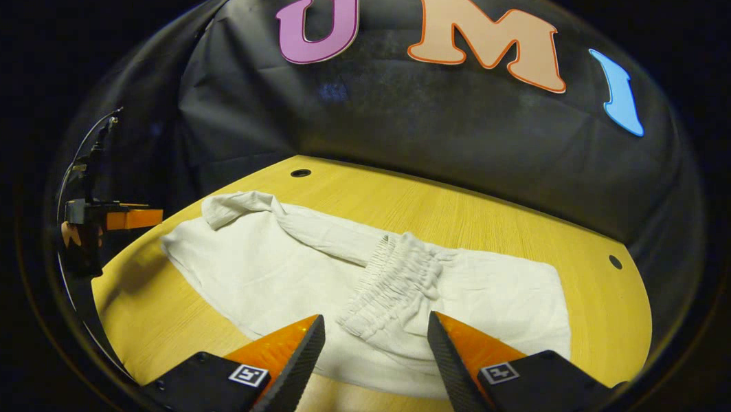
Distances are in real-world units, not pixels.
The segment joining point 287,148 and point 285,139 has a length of 38 mm.
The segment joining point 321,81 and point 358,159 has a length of 285 mm.
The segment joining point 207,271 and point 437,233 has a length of 394 mm.
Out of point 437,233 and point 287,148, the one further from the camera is point 287,148.
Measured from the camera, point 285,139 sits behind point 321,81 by 170 mm.
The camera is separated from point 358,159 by 631 mm.
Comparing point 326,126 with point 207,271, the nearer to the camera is point 207,271.
